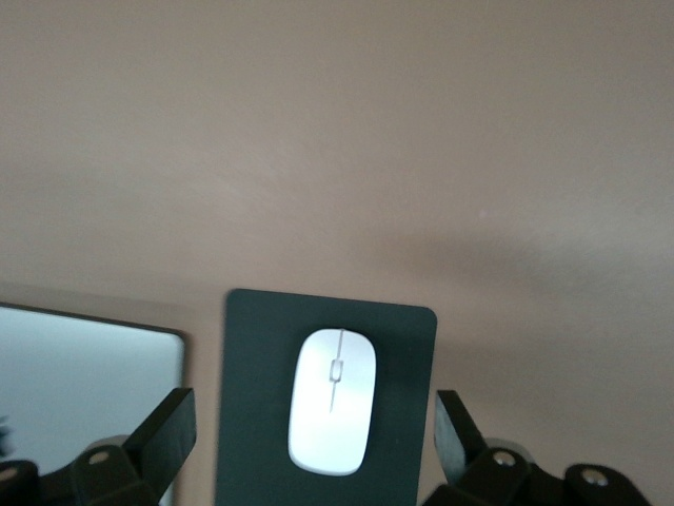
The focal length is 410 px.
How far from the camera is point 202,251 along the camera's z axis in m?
0.30

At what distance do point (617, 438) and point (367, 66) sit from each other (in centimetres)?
32.2

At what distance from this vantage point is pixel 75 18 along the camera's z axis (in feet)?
0.97

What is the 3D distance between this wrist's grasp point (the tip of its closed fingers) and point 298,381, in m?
0.14

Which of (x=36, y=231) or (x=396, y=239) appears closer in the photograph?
(x=396, y=239)

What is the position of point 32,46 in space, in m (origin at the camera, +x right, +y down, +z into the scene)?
(-0.228, -0.155, 0.300)

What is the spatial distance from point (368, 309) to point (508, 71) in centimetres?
19.1

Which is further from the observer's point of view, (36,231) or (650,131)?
(36,231)

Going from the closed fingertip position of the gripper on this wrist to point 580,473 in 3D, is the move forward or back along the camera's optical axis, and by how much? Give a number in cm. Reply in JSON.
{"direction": "back", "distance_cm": 6.7}

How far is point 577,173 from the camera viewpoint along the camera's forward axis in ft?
0.92

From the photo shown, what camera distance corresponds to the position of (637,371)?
0.950 ft

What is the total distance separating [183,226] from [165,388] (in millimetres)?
125

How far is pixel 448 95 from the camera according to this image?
0.28 meters

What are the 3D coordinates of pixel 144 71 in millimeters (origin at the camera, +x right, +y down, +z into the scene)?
(-143, -136, 295)

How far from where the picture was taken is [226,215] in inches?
11.83

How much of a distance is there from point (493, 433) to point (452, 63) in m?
0.27

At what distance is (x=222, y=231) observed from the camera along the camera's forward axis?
30.2cm

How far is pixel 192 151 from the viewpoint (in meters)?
0.30

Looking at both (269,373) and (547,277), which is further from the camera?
(269,373)

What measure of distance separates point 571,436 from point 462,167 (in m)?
0.21

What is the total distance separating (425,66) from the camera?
0.28 meters

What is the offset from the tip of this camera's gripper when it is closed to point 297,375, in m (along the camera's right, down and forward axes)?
(-0.021, 0.024, 0.135)

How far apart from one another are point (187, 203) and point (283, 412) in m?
0.17

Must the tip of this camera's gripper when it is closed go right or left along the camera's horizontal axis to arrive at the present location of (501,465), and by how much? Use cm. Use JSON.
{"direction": "right", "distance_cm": 5.1}

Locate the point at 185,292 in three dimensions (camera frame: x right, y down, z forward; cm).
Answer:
(-11.7, 2.6, 30.9)
